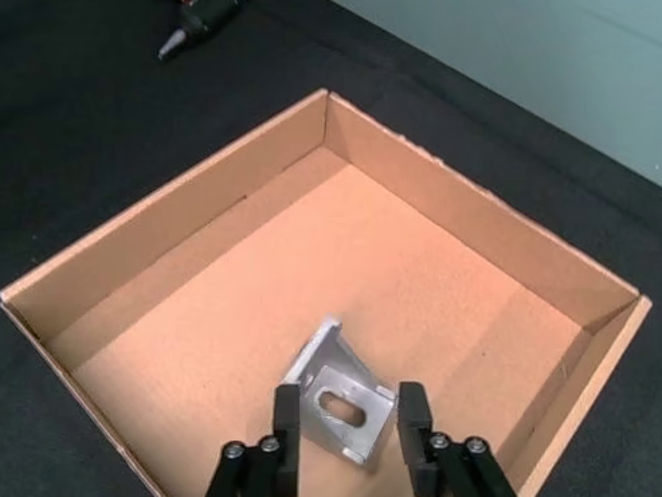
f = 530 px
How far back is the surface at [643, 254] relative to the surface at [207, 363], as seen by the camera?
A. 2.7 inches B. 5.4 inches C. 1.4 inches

A

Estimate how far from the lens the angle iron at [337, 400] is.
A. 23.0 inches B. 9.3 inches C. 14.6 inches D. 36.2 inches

B

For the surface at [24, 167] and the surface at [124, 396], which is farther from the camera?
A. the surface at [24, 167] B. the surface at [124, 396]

A

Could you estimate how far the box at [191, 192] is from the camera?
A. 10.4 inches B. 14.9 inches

A

